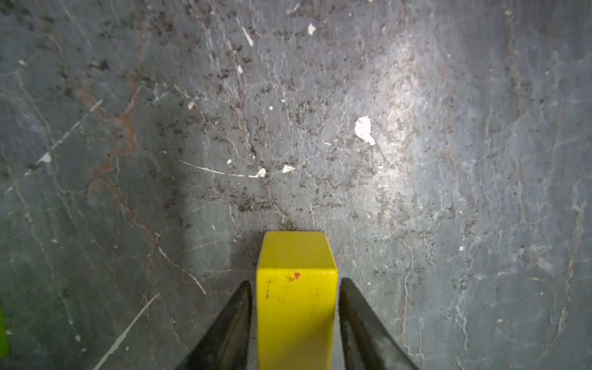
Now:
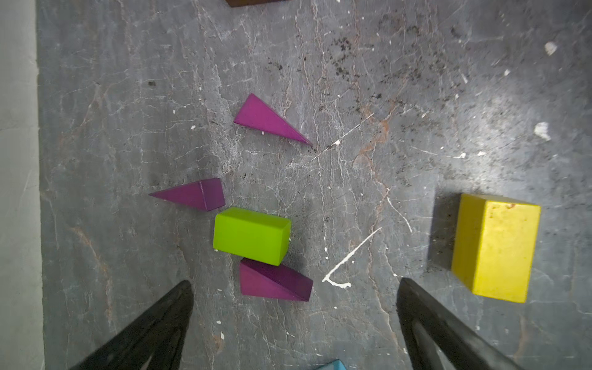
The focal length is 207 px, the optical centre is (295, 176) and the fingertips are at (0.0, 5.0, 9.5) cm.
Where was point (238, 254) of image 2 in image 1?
out of view
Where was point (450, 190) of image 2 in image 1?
[251, 227]
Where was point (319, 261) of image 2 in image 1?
[72, 356]
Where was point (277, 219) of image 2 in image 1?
out of view
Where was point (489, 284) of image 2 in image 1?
out of view
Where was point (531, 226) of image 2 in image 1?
[327, 303]
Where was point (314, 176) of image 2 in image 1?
[20, 224]
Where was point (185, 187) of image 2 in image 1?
out of view
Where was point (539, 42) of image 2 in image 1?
out of view
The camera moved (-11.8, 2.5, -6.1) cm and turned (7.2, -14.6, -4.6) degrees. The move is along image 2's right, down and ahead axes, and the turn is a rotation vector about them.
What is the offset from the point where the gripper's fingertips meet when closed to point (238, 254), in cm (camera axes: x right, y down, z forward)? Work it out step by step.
In image 1: out of view, so can't triangulate
Depth ≈ 17.2 cm
Right of the camera ≈ -4.7 cm
Down from the camera ≈ 6.0 cm
Offset = (right, down, depth) − fingertips = (-4.7, 6.0, 17.2) − (0.0, 5.0, 9.5) = (-4.7, 1.0, 7.7) cm
Between the fingers? no
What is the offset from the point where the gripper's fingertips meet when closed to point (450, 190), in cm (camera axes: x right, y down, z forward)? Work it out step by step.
In image 1: (251, 227)
Lens distortion: small
Corrected for the turn = (251, 227) rotated by (-7.2, 14.6, 4.6) degrees = (299, 252)
Shift in x = 299 − 450 = -151 px
Pixels from centre = 299 − 295 = 4 px
Depth = (focal length × move right − pixels from centre × move ahead) ÷ shift = (207 × (-11.8) − 4 × (-6.1)) ÷ (-151) = (-2442.6 − (-24.4)) ÷ (-151) = -2418.2 ÷ (-151) = 16.0 cm
Right of the camera = (x − centre x) × depth ÷ focal length = (450 − 295) × 16.0 ÷ 207 = 12.0 cm
Down from the camera = (y − centre y) × depth ÷ focal length = (190 − 176) × 16.0 ÷ 207 = 1.1 cm
Offset = (right, down, depth) − fingertips = (12.0, 1.1, 16.0) − (0.0, 5.0, 9.5) = (12.0, -3.9, 6.5) cm
Between the fingers? no
